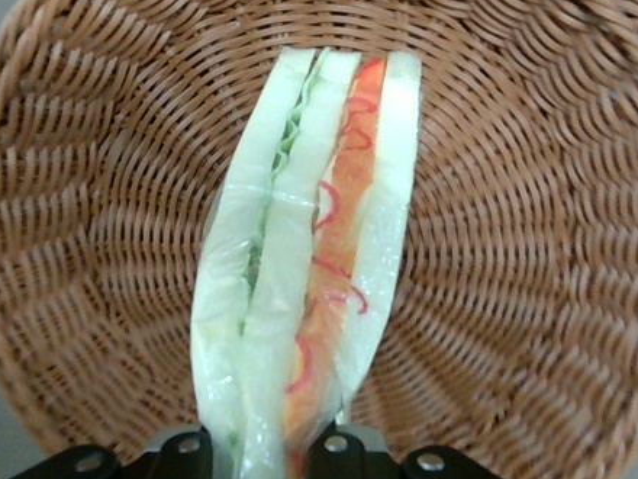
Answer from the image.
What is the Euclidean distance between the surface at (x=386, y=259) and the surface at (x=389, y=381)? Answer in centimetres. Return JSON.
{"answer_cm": 14.7}
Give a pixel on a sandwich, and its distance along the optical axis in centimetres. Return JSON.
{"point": [311, 286], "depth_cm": 14.3}
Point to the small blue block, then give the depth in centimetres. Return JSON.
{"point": null, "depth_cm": null}
